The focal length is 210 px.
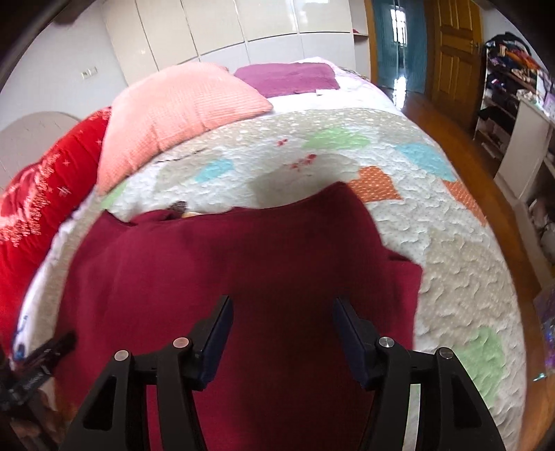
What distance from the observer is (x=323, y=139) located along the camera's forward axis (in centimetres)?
26.9

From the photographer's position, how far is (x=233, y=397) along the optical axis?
108 mm

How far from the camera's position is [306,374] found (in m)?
0.110

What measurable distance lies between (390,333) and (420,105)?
260.4cm

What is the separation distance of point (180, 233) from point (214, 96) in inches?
12.37

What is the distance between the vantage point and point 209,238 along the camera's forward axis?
17.7 centimetres

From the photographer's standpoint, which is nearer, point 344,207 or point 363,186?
point 344,207

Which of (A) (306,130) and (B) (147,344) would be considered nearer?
(B) (147,344)

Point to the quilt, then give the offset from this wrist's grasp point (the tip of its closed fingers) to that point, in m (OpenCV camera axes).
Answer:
(451,271), offset (0.147, -0.015, 0.010)

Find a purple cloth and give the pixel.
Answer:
(291, 78)

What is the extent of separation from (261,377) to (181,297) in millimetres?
87

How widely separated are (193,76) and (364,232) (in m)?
0.460

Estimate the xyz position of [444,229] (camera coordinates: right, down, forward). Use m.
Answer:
(0.161, -0.016, 0.162)

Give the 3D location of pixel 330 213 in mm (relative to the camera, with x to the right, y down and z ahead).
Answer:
(39, -25, 156)

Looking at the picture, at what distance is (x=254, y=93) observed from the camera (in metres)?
0.345

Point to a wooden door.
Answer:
(451, 45)

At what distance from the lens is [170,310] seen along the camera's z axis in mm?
149

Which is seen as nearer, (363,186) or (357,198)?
(357,198)

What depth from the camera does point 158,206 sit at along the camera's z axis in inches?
10.60

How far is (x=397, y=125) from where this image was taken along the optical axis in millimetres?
282
